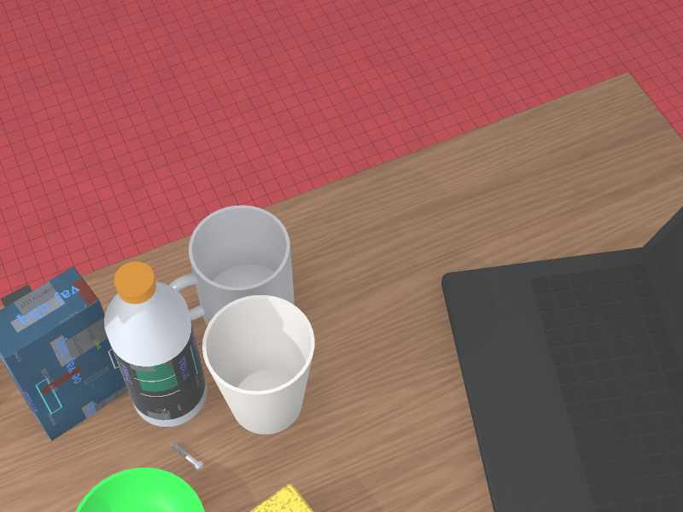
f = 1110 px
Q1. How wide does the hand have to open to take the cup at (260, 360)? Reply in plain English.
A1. Something like 3.5 inches.

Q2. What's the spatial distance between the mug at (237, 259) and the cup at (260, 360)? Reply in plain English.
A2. Just about 4.5 inches.

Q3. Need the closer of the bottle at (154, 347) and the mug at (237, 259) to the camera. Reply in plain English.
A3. I'd say the bottle.

